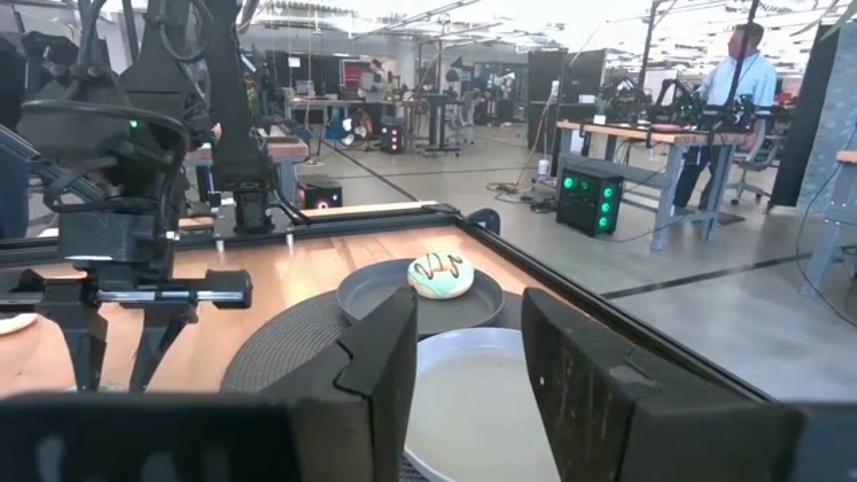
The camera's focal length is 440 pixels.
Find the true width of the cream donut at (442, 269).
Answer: 8.0 cm.
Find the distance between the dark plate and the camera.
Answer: 50.2 cm.
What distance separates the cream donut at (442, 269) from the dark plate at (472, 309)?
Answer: 6.5 cm.
